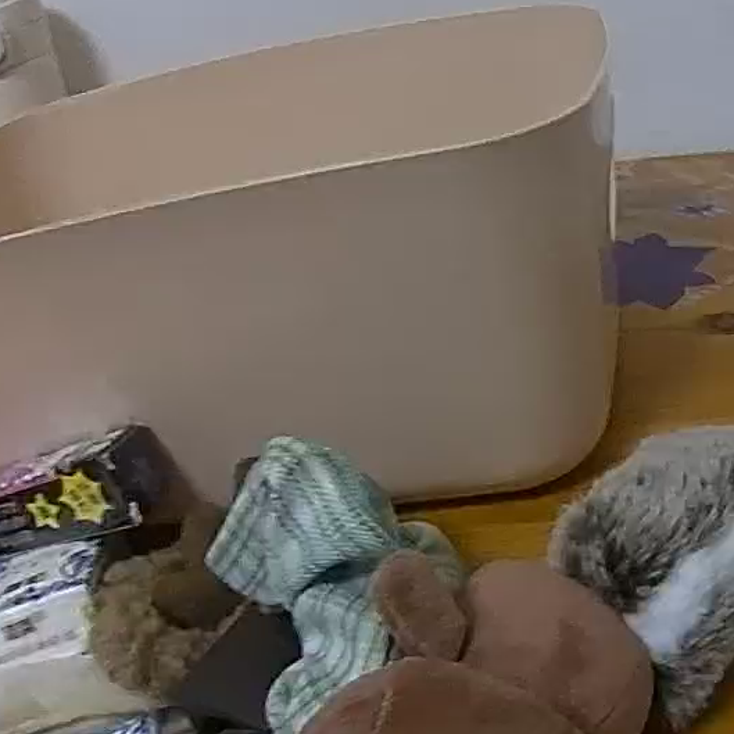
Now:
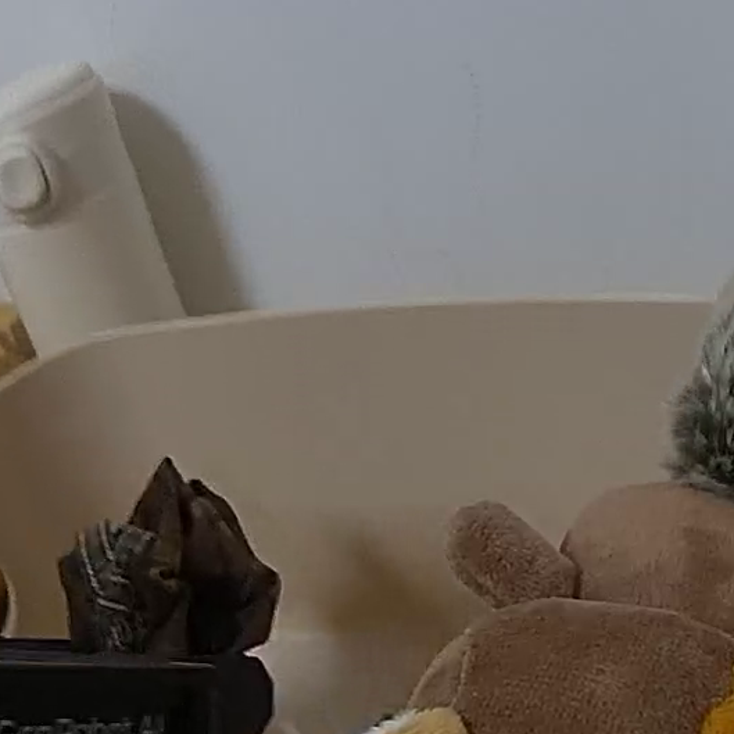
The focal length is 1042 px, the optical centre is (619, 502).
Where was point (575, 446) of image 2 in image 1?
[333, 126]
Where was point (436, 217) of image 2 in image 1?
hidden
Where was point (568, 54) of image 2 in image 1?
out of view
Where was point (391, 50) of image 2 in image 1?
out of view
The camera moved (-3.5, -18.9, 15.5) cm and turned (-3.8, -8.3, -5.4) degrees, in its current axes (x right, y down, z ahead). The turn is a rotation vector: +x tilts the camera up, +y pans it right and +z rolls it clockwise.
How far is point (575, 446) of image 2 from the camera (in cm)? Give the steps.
Match in image 1: (333, 126)
Lens distortion: too large to triangulate
Depth ≈ 27.1 cm
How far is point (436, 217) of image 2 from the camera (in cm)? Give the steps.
Match in image 1: hidden, so can't triangulate
Depth ≈ 38.3 cm
